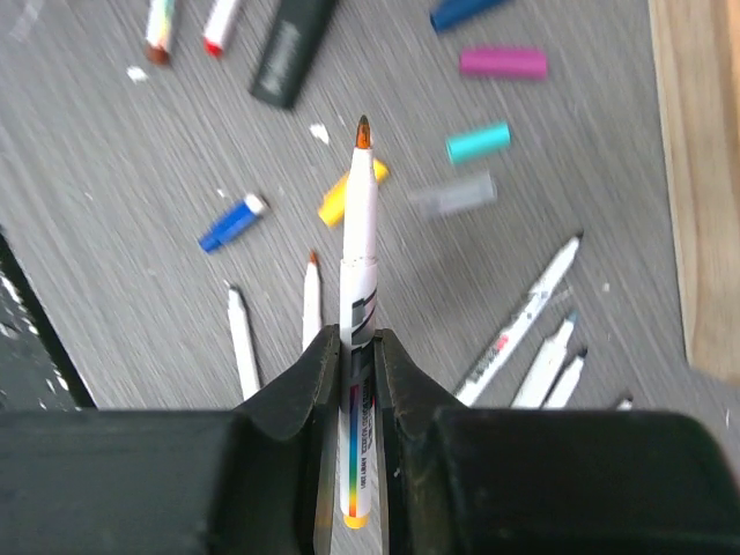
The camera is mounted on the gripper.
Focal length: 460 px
Question: Tell me how far into the scene the surface at (666, 313) sits, measured from the camera.
Answer: 23.6 cm

Question: How far back from the lens is the surface at (711, 42)?
Answer: 18.5 cm

Question: Relative to the camera, is the surface at (29, 419) farther off than the surface at (612, 234)? Write 1 for yes and 0 for no.
Answer: 0

Question: Looking at this photo, what's the depth of the surface at (126, 324)?
Answer: 26.0 cm

